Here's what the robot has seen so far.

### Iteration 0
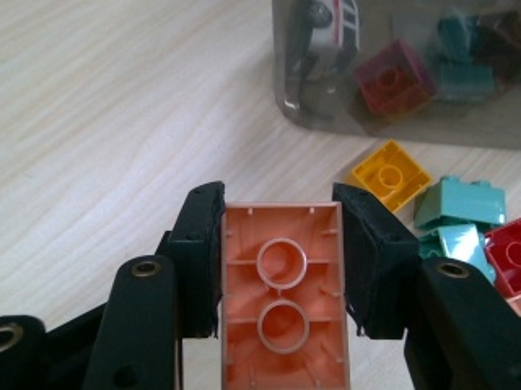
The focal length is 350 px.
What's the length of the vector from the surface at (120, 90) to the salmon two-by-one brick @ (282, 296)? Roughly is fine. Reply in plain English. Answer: My estimate is 20 cm.
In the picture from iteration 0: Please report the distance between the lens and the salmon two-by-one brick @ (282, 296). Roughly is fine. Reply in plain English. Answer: The depth is 9 cm.

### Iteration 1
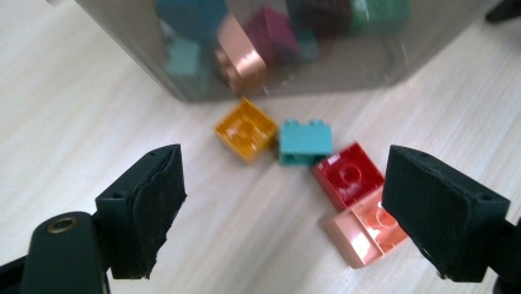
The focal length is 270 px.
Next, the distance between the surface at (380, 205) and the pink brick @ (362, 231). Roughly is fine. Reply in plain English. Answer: ~2 cm
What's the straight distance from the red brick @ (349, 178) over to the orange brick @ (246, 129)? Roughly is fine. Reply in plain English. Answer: Approximately 8 cm.
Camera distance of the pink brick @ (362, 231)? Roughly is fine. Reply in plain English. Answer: Roughly 16 cm.

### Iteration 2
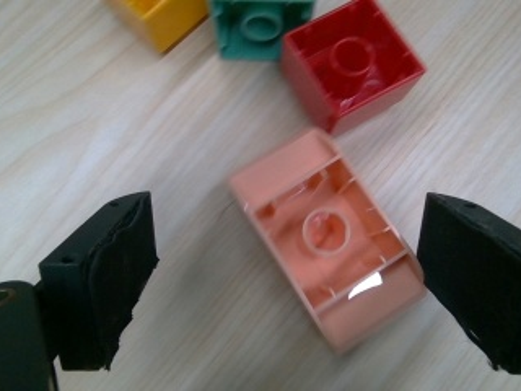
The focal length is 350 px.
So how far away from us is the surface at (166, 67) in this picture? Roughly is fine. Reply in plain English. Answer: 13 cm, roughly.
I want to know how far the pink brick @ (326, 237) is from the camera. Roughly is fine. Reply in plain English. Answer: I'd say 11 cm.
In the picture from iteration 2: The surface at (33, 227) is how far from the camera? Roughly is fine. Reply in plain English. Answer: 12 cm from the camera.
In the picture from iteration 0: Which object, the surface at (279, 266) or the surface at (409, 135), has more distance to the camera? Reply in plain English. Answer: That would be the surface at (409, 135).
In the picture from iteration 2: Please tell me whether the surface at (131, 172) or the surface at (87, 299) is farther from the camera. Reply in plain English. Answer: I'd go with the surface at (131, 172).
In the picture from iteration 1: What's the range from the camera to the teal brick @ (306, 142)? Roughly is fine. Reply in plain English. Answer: Approximately 16 cm.
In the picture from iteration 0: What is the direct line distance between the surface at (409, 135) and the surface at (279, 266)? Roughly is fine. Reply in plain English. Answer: 16 cm
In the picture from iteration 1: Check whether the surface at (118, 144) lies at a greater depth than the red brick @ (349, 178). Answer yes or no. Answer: Yes.
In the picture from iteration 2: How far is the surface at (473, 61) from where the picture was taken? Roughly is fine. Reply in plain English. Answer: Close to 13 cm.
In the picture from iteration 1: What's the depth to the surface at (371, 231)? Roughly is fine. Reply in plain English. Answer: That's 16 cm.
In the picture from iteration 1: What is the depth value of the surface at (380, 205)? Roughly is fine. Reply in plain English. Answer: That's 16 cm.
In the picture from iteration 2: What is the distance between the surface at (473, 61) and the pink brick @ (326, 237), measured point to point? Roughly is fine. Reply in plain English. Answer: Around 9 cm.
